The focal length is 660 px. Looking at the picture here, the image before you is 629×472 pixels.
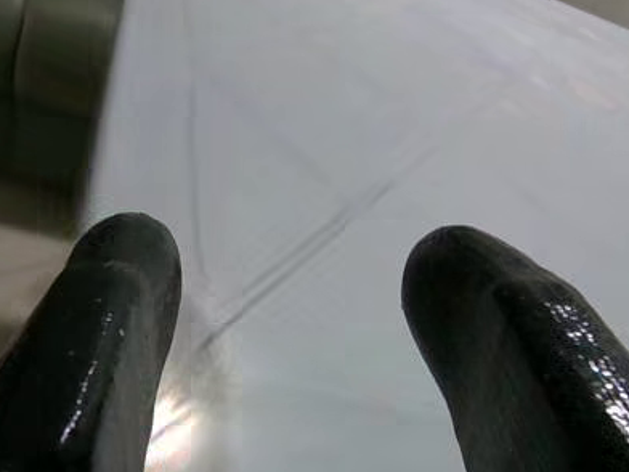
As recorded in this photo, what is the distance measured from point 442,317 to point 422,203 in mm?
192

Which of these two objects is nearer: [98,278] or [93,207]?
[98,278]

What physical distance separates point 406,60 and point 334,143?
17.3cm

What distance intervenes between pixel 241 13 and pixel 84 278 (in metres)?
0.33

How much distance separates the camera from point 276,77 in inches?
12.70

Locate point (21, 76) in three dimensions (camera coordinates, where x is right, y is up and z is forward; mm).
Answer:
(-429, 233, 903)

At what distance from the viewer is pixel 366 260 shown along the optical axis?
0.23 m

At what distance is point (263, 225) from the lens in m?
0.22

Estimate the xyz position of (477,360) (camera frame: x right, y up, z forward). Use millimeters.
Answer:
(20, -15, 84)

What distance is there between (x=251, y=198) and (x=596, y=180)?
10.20 inches

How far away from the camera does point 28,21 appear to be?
2.840 ft

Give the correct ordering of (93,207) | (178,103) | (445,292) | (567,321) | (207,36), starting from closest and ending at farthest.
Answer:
(567,321)
(445,292)
(93,207)
(178,103)
(207,36)

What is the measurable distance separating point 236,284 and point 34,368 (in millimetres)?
130

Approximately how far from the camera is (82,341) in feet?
0.21

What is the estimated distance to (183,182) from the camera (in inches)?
8.61

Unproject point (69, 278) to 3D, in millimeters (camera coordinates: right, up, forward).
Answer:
(-29, -5, 74)

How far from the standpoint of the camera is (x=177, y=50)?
0.30m

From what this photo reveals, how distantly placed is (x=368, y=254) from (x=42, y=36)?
2.675 feet

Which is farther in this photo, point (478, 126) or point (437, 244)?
point (478, 126)

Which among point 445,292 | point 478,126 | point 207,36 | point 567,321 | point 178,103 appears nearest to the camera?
point 567,321

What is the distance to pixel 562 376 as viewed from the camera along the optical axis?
6.9 cm

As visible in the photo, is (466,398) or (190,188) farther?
(190,188)

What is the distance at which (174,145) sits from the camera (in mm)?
234
